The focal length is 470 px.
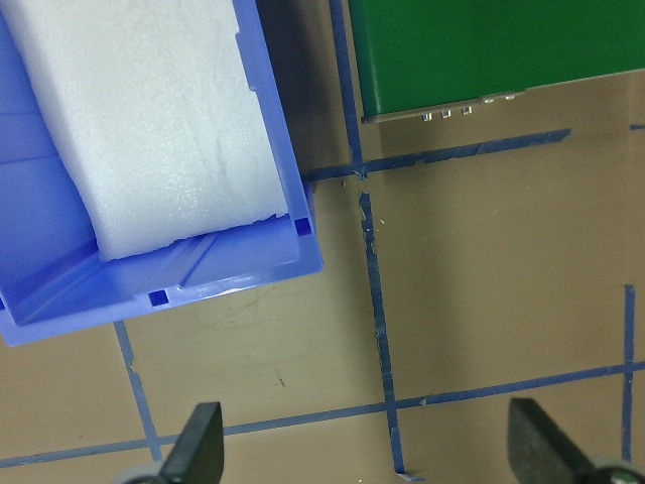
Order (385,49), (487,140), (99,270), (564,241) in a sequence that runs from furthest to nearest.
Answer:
(564,241)
(487,140)
(99,270)
(385,49)

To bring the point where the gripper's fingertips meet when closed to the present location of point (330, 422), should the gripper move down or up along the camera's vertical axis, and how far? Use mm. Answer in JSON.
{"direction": "down", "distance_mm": 121}

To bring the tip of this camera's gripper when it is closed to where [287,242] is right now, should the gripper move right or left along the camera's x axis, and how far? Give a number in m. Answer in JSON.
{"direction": "left", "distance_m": 0.038}

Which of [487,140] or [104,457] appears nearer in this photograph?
[487,140]

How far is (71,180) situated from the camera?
36.7 centimetres

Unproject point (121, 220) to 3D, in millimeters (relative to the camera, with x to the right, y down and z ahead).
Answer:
(-161, -18, 369)

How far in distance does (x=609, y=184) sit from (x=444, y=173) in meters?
0.147

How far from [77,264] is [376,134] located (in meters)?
0.257

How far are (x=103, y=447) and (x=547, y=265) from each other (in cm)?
46.3

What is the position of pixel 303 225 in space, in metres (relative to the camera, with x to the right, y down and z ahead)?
(-0.012, -0.011, 0.269)

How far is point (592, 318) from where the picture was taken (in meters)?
0.446

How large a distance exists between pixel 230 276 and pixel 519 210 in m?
0.270

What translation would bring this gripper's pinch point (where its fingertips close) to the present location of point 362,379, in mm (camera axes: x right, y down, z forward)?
(23, 74, 293)

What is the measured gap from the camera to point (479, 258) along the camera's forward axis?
0.424 metres

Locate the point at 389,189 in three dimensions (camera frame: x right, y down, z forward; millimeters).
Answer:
(55, -47, 403)

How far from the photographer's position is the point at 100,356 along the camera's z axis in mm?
435

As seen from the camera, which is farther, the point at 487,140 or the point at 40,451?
the point at 40,451

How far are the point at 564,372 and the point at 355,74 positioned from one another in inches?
13.73

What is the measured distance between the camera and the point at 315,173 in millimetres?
397

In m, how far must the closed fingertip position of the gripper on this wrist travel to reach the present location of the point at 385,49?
0.242

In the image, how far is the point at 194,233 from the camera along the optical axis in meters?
0.374

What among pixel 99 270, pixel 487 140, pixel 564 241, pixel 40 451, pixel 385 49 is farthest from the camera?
pixel 40 451

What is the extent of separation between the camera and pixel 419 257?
0.421 m

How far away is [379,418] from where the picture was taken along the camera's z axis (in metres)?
0.466

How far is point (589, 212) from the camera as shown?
417 millimetres

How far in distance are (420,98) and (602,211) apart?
217 mm

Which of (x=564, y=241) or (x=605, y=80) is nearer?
(x=605, y=80)
